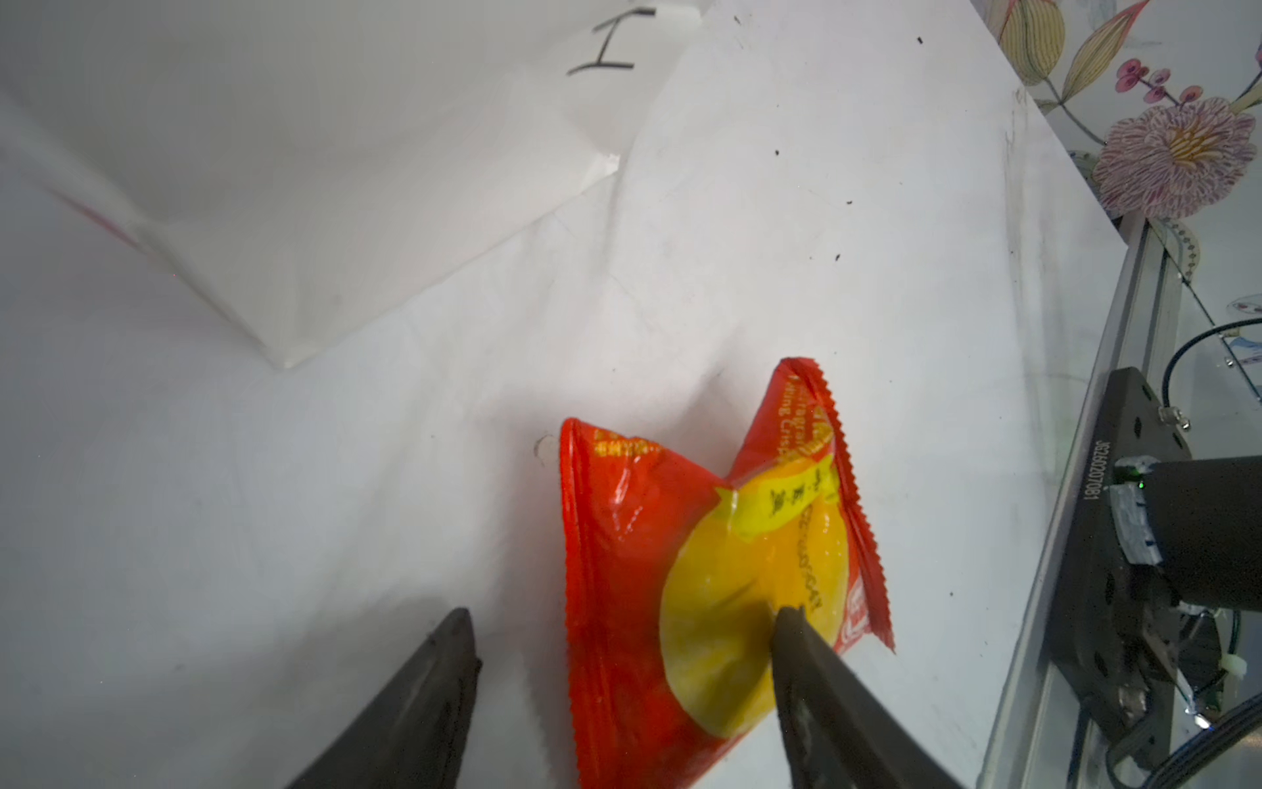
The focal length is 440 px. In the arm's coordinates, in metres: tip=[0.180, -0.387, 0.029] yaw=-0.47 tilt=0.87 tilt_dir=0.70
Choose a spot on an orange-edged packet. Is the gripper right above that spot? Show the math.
Orange-edged packet: at (694, 551)
Going straight down, the gripper lands at: (625, 635)
Gap right in the picture: about 0.008 m
Gap up in the picture: about 0.017 m
Picture right, in the arm's axes = (cos(yaw), sin(yaw)) = (cos(-0.47), sin(-0.47)) = (0.892, -0.453)
Picture up, in the arm's axes = (-sin(yaw), cos(yaw)) = (0.453, 0.892)
Move = gap right * picture right + gap up * picture up = 0.008 * (0.892, -0.453) + 0.017 * (0.453, 0.892) = (0.015, 0.012) m
Target = tip + move = (0.180, -0.387) + (0.015, 0.012) = (0.195, -0.375) m
Distance to move = sqrt(0.015^2 + 0.012^2) = 0.019 m
Lined up (within 0.02 m)? 0.019 < 0.02, so yes
